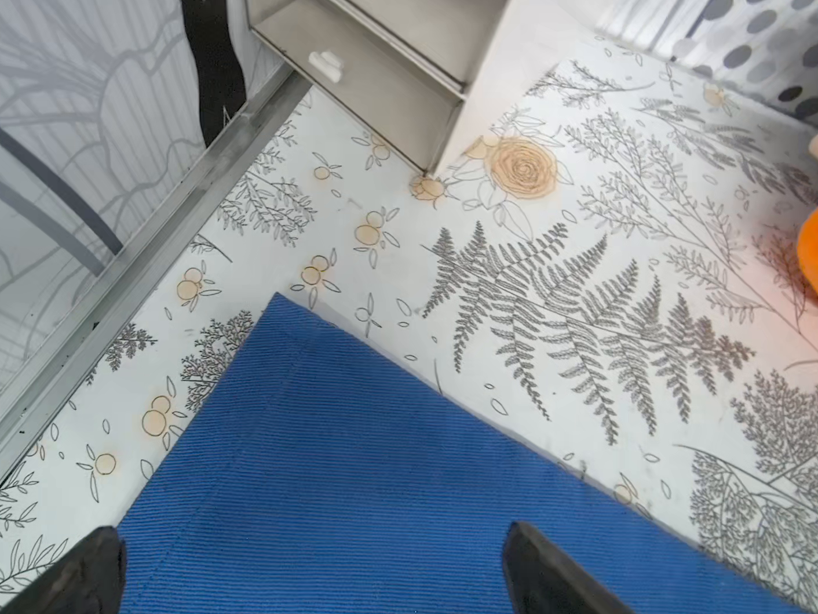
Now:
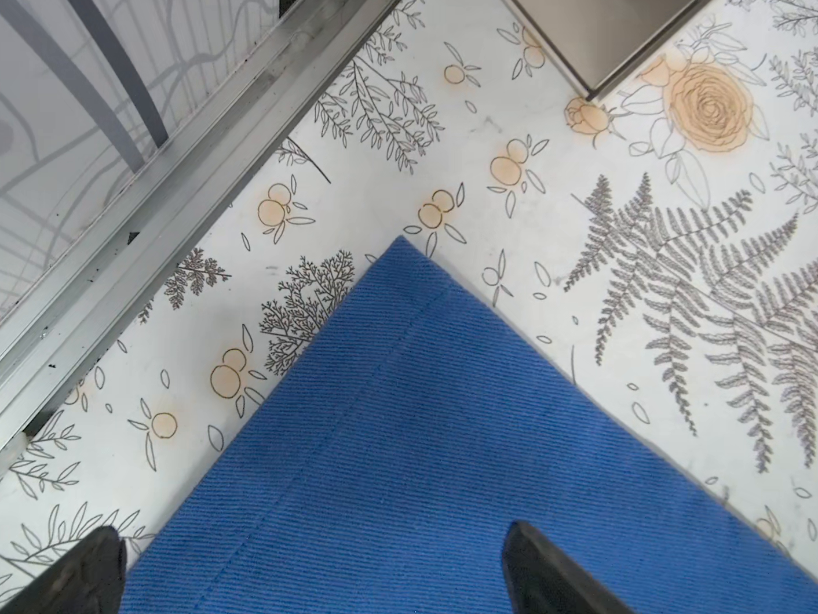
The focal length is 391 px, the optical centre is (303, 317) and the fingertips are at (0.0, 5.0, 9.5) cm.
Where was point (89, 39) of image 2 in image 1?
[46, 189]
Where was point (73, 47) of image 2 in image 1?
[35, 196]
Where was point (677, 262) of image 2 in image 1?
[513, 284]
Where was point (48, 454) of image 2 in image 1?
[12, 498]
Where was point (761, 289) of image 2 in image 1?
[586, 295]
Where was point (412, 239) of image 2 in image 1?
[293, 294]
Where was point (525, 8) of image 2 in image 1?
[366, 120]
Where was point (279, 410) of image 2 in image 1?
[194, 438]
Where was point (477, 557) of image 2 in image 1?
[365, 543]
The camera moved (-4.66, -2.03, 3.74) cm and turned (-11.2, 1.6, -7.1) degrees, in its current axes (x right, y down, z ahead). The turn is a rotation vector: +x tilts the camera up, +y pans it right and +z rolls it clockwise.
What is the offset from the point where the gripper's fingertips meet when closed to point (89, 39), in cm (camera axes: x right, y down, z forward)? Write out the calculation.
Same point in image 1: (46, 189)
Lens distortion: small
Without the rotation = (46, 189) rotated by (11.2, -1.6, 7.1) degrees = (28, 57)
Parallax in x = 28 - 89 = -61 px
Pixels from centre = 28 - 303 = -275 px
Depth = (focal length × move right - pixels from centre × move ahead) / parallax = (391 × (-4.66) - (-275) × 3.74) / (-61) = (-1822.06 - (-1028.5)) / (-61) = -793.56 / (-61) = 13.0 cm
Right of the camera ≈ -7.1 cm
Down from the camera ≈ -8.7 cm
From the fingertips = (right, down, depth) - fingertips = (-7.1, -8.7, 13.0) - (0.0, 5.0, 9.5) = (-7.1, -13.7, 3.5) cm
Between the fingers? no
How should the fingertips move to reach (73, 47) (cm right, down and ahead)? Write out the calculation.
Same point in image 1: (35, 196)
Lens distortion: small
Without the rotation = (35, 196) rotated by (11.2, -1.6, 7.1) degrees = (16, 64)
Parallax in x = 16 - 73 = -57 px
Pixels from centre = 16 - 303 = -287 px
Depth = (focal length × move right - pixels from centre × move ahead) / parallax = (391 × (-4.66) - (-287) × 3.74) / (-57) = (-1822.06 - (-1073.38)) / (-57) = -748.68 / (-57) = 13.1 cm
Right of the camera ≈ -7.7 cm
Down from the camera ≈ -8.5 cm
From the fingertips = (right, down, depth) - fingertips = (-7.7, -8.5, 13.1) - (0.0, 5.0, 9.5) = (-7.7, -13.5, 3.6) cm
Between the fingers? no
